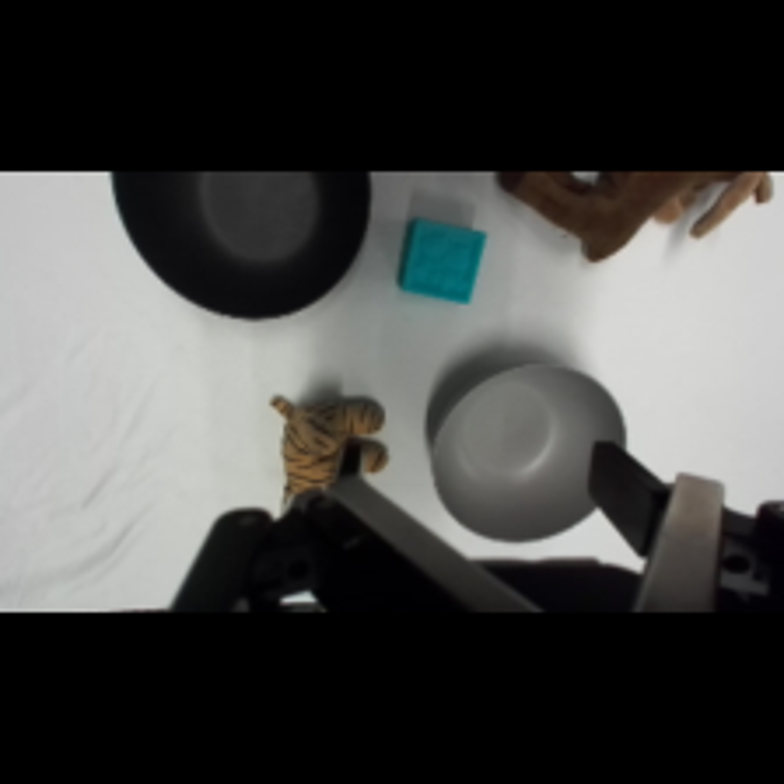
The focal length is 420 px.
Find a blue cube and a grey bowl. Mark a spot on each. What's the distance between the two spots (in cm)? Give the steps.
Blue cube: pixel (442, 264), depth ~ 33.2 cm
Grey bowl: pixel (512, 460), depth ~ 43.8 cm
Difference in the image plane ~ 19.0 cm
Depth difference = 43.8 - 33.2 = 10.6 cm
Total distance = sqrt(difference in the image plane**2 + depth difference**2) = sqrt(19.0**2 + 10.6**2) = 21.8 cm
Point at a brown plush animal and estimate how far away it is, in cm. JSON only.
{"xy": [607, 215], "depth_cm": 33.5}
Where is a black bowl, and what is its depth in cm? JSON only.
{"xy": [232, 243], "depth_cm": 35.6}
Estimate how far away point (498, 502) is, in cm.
42.8
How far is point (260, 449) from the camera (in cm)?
41.9
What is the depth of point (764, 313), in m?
0.414
